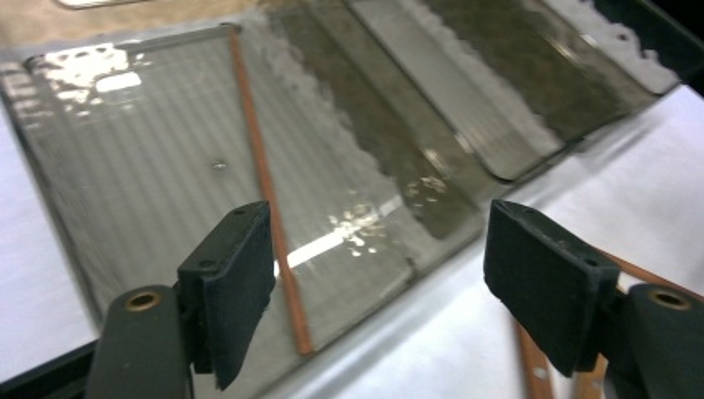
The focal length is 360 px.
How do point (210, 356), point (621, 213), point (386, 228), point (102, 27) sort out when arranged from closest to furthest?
point (210, 356), point (386, 228), point (102, 27), point (621, 213)

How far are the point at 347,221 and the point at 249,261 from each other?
157 mm

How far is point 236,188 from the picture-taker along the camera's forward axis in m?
0.227

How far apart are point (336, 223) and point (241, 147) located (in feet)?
0.271

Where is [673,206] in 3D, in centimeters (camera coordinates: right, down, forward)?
(30.2, 0.7, 33.6)

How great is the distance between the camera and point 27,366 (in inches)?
6.28

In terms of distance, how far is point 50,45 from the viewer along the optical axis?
24.4cm

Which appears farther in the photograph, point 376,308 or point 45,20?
point 45,20

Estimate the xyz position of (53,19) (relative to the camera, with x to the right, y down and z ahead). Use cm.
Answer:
(-21.3, -12.9, 25.5)

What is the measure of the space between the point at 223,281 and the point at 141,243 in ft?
0.525

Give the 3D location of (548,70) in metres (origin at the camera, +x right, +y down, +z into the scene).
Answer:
(0.162, -0.106, 0.295)

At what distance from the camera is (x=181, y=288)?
68 mm

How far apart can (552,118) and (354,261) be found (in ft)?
0.704

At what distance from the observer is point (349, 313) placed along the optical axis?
0.207m

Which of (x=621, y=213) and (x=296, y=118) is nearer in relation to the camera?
(x=296, y=118)

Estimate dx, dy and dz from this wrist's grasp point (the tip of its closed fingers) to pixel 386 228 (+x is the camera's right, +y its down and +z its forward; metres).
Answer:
(0.013, 0.012, 0.129)

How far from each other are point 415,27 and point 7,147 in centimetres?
34.4

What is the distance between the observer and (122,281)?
185mm

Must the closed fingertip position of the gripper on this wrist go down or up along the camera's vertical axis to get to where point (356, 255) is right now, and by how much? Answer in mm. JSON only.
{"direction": "down", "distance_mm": 27}

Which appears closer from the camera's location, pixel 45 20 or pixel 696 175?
pixel 45 20

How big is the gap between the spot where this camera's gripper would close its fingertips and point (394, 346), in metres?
0.121

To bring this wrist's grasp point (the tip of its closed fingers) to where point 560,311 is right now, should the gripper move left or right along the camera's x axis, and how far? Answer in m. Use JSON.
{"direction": "right", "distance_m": 0.033}

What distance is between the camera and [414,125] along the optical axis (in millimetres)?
281

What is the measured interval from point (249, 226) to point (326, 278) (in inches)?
5.39

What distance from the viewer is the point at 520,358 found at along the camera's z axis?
22.3 cm

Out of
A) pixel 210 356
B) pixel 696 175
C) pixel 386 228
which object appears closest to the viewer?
pixel 210 356

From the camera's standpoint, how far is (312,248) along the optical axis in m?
0.221
